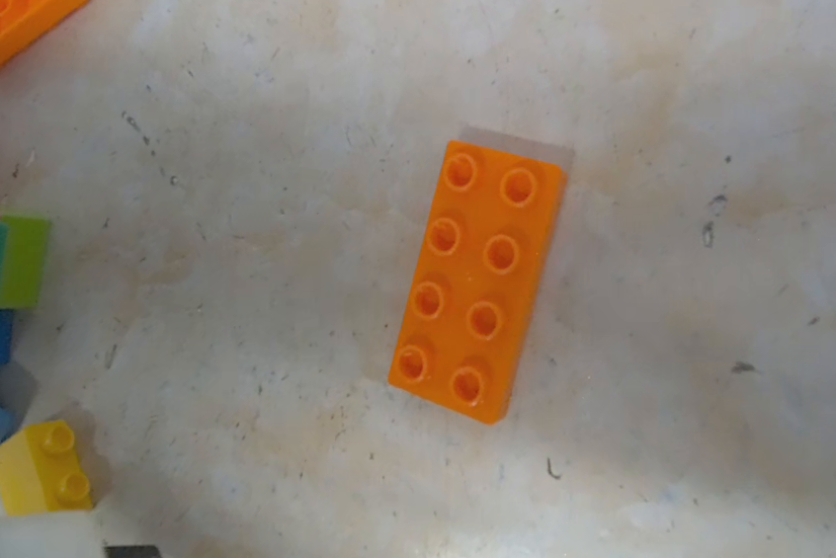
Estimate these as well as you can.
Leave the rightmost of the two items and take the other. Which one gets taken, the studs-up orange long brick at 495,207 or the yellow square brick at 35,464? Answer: the yellow square brick
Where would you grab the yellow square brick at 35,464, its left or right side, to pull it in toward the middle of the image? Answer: right
